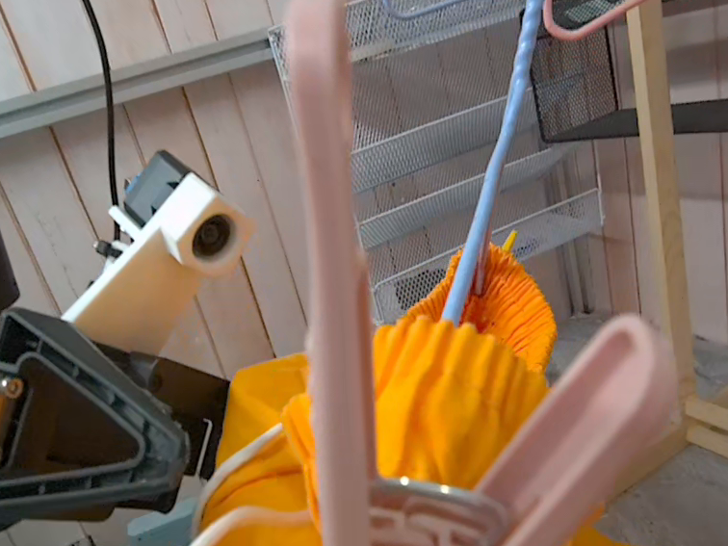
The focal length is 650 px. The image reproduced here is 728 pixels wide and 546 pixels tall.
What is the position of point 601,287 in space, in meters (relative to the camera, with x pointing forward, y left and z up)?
(0.927, -0.346, -0.023)

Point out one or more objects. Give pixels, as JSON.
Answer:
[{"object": "pale pink clothespin", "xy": [341, 365]}]

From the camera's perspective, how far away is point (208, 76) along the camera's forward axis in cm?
73.7

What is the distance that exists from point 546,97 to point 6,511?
0.659 meters

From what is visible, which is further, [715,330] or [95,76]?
[715,330]

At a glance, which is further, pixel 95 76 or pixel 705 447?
pixel 95 76

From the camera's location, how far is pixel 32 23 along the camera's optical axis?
2.223 feet

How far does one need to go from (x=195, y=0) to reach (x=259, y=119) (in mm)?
126

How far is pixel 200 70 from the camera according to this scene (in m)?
0.718

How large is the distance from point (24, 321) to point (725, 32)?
686 millimetres

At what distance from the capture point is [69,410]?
0.225 m

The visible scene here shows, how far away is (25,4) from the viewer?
0.674 m

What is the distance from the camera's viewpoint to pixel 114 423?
0.726 feet

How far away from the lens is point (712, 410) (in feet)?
1.808

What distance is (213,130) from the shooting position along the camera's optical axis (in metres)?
0.751

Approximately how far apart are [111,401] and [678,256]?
0.472 metres

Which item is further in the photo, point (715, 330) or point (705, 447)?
point (715, 330)

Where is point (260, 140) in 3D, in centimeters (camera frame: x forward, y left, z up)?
(77.0, 11.7, 13.7)
